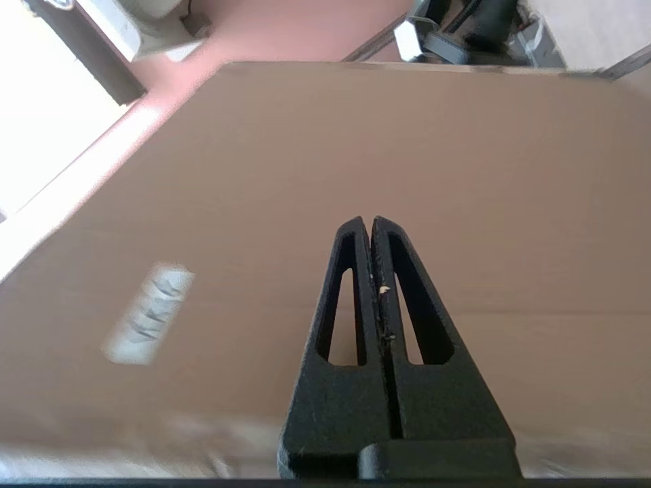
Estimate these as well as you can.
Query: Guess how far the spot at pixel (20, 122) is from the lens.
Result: 1391 mm
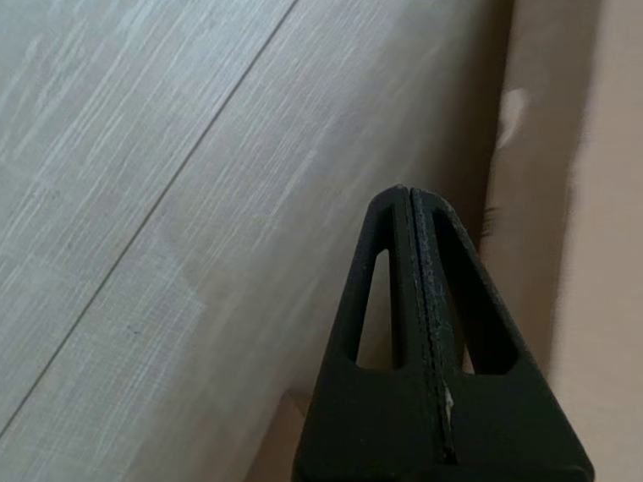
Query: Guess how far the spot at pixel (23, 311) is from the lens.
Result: 192 mm
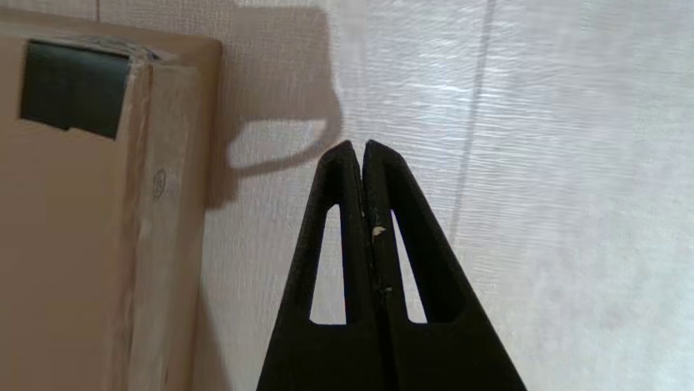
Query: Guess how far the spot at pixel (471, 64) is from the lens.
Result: 277 mm
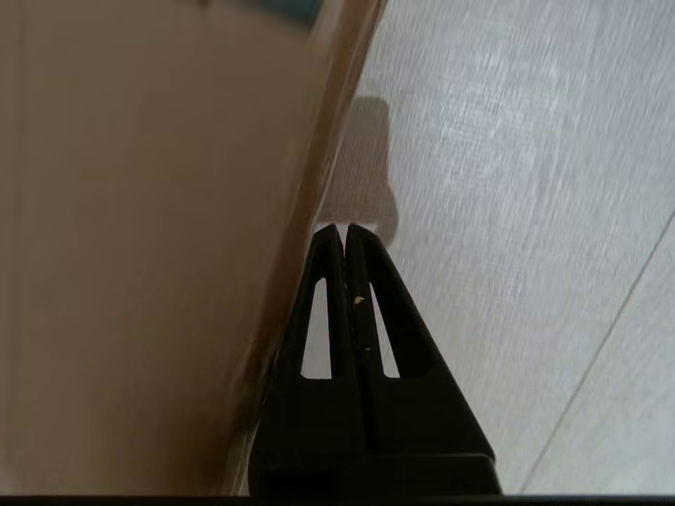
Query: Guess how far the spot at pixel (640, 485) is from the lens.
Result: 274 mm
